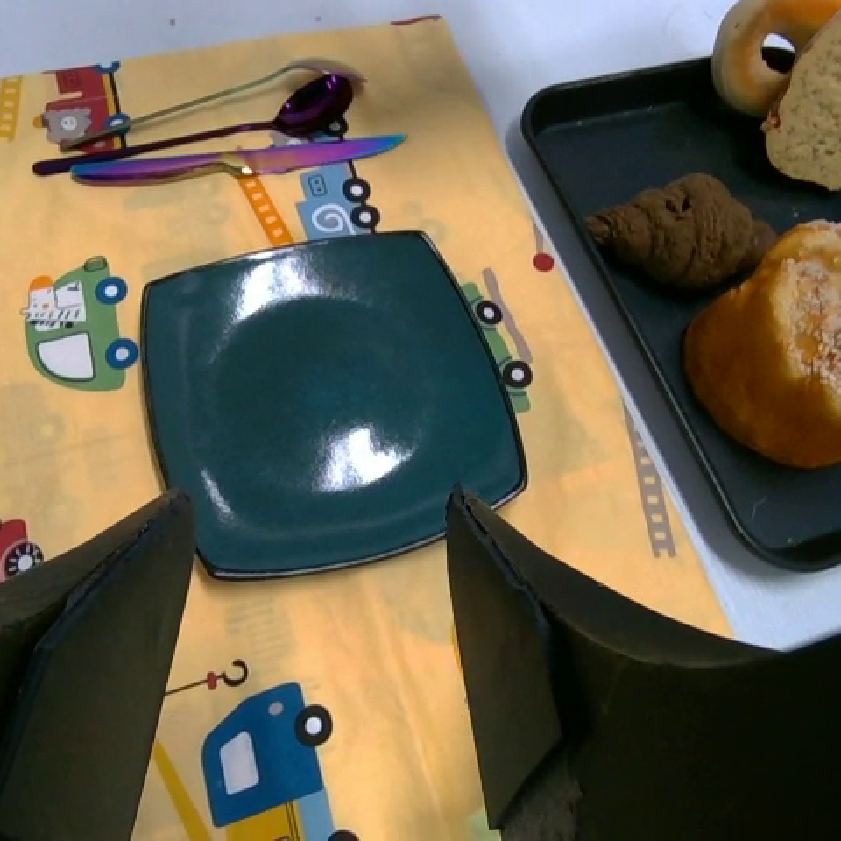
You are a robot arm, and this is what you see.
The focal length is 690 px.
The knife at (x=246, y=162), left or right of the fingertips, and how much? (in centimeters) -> Left: 6.2 cm
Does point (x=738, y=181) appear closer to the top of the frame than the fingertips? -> Yes
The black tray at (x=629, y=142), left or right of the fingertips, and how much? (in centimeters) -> Right: 20.1 cm
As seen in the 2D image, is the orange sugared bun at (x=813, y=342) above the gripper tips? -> Yes
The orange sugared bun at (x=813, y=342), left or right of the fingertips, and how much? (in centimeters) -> Right: 23.3 cm
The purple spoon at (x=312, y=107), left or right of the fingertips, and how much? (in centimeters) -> Left: 2.0 cm
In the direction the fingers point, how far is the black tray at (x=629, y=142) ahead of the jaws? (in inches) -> Approx. 14.9 in
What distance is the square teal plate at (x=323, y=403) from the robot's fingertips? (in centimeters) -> Approx. 21.5 cm
